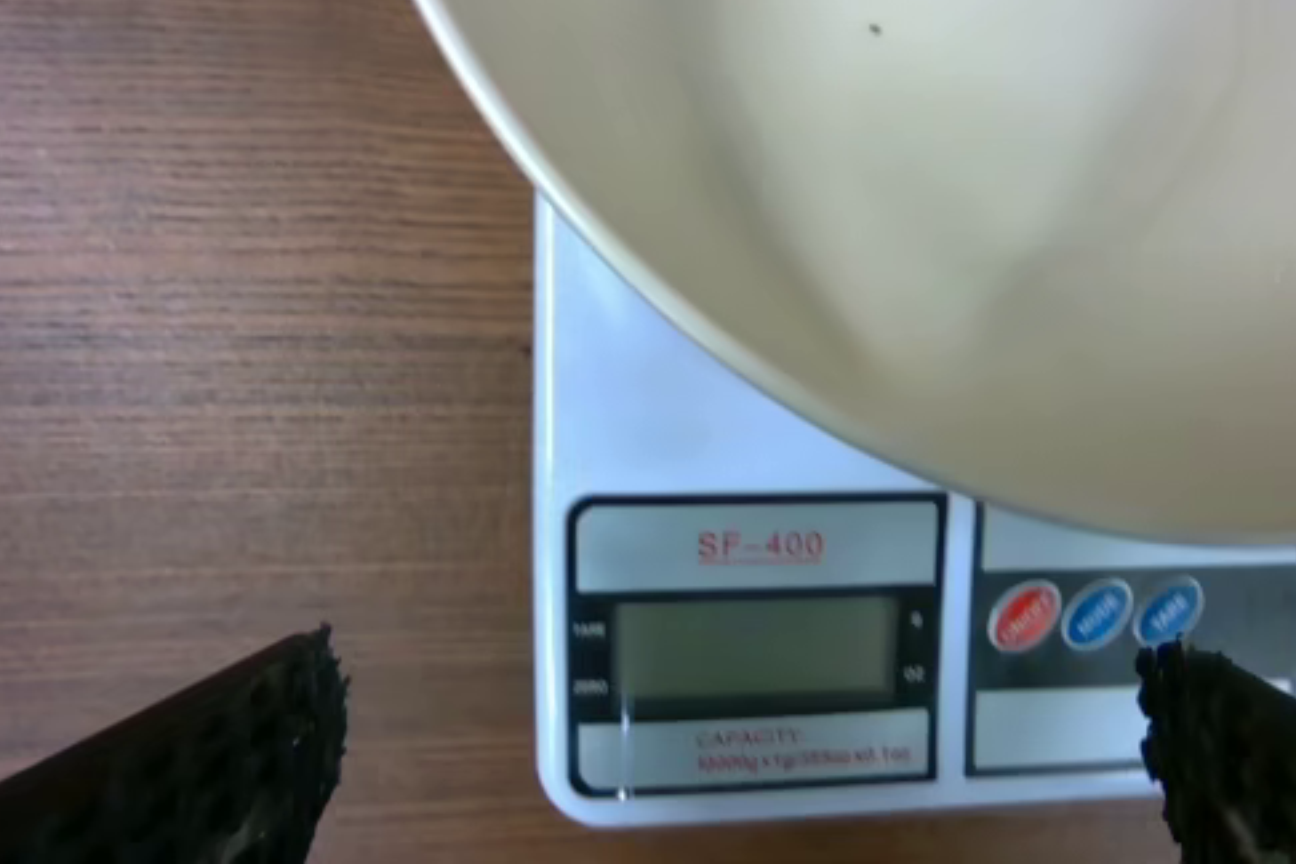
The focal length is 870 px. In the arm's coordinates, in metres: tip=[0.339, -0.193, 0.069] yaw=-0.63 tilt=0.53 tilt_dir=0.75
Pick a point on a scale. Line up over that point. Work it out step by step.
Scale: at (836, 641)
Spot straight below the gripper: (724, 598)
Gap right in the image ≈ 0.020 m
Gap up in the image ≈ -0.009 m
Image right, in the arm's axes = (cos(yaw), sin(yaw)) = (cos(-0.63), sin(-0.63)) = (0.808, -0.589)
Image up, in the arm's axes = (-sin(yaw), cos(yaw)) = (0.589, 0.808)
Move = gap right · image right + gap up · image up = 0.020 · (0.808, -0.589) + (-0.009) · (0.589, 0.808) = (0.011, -0.019) m
New position = tip + move = (0.339, -0.193) + (0.011, -0.019) = (0.350, -0.212) m
Distance to move = √(0.011² + (-0.019)²) = 0.022 m
Lined up already (within 0.02 m)? 0.022 ≥ 0.02, so no
